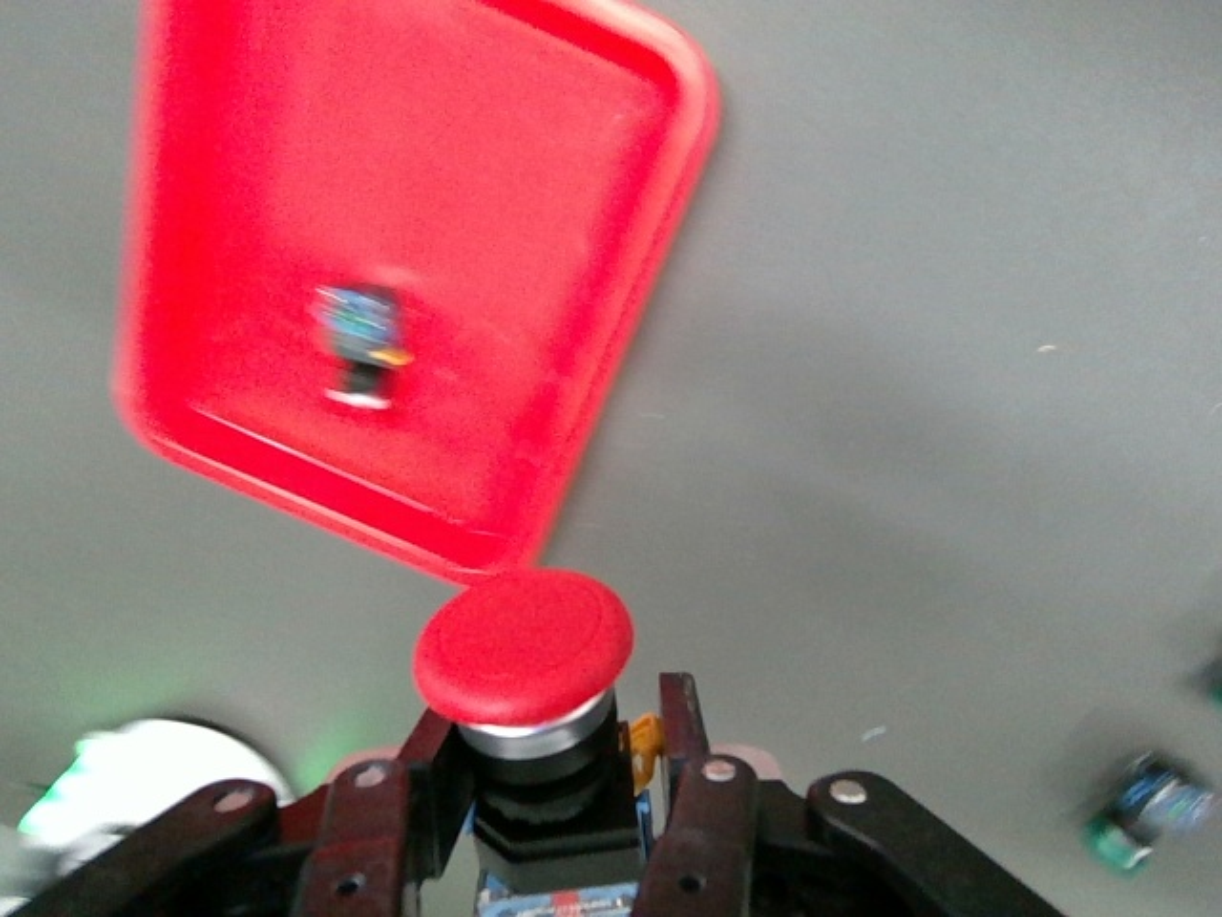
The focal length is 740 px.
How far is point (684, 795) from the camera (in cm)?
11.0
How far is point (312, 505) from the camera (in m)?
0.458
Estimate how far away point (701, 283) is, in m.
0.391
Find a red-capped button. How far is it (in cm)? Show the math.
Position in the image: (531, 640)
Edges: (417, 647), (631, 647)
Apparent size = 631 - 417 = 214 px
Real size ≈ 3.6 cm
Depth = focal length × real size / apparent size = 740 × 3.6 / 214 = 12.4 cm
